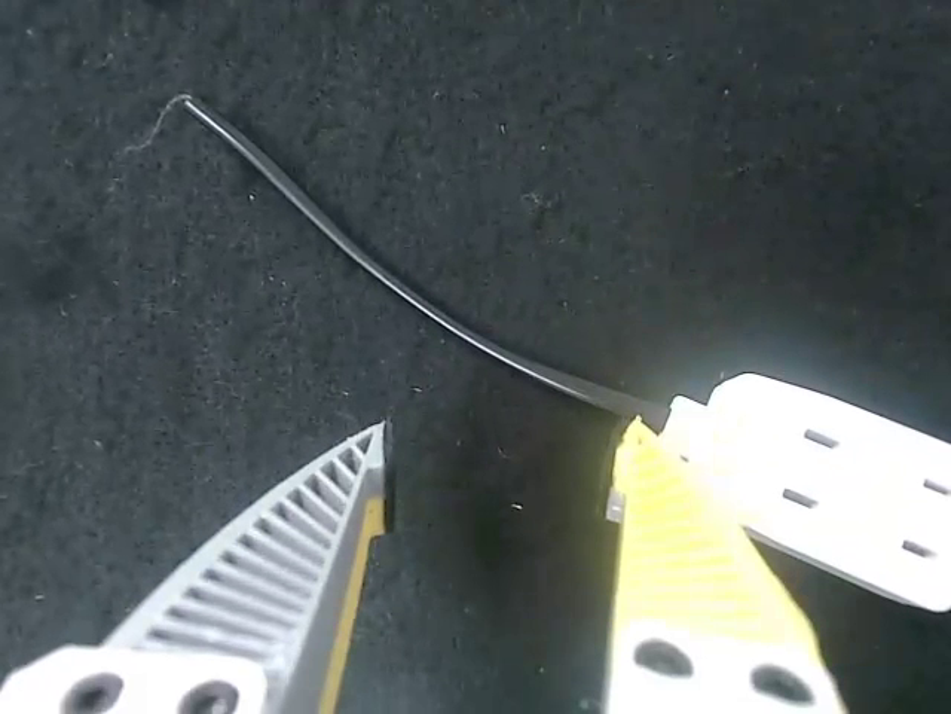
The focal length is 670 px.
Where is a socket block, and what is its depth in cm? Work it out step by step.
Location: (832, 485)
Edge pixels: (791, 554), (851, 405)
Apparent size = √((851 - 791)² + (554 - 405)²) = 161 px
Physical size ≈ 2.9 cm
Distance = focal length · physical size / apparent size = 670 · 2.9 / 161 = 12.1 cm
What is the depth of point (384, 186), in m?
0.157
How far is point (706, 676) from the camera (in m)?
0.070
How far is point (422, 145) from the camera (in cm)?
15.9
